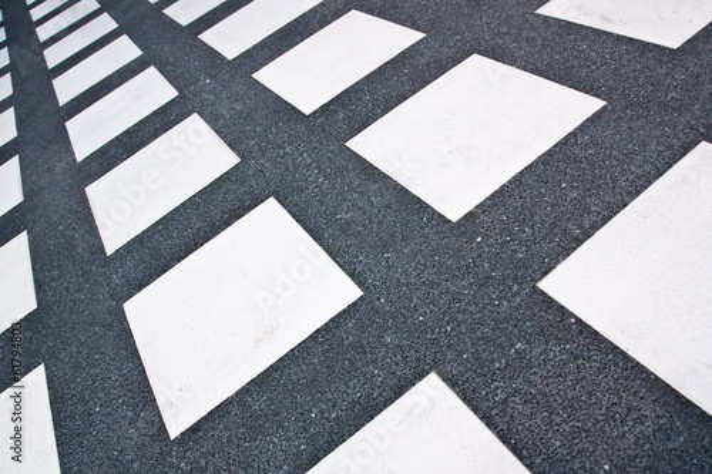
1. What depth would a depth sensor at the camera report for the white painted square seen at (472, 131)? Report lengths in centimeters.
Roughly 134 cm.
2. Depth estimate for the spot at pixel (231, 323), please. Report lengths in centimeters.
119 cm.
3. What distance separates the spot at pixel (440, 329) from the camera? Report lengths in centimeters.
Its depth is about 106 cm.
